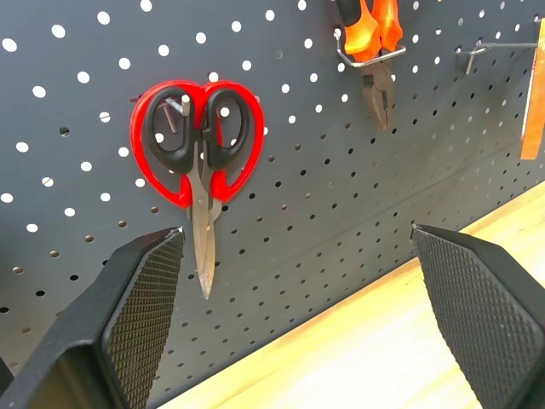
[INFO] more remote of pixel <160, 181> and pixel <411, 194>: Pixel <411, 194>
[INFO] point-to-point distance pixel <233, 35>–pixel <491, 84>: 26 cm
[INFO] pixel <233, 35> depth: 19 cm
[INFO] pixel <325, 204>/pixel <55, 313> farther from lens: Pixel <325, 204>
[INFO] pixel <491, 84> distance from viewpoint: 31 cm
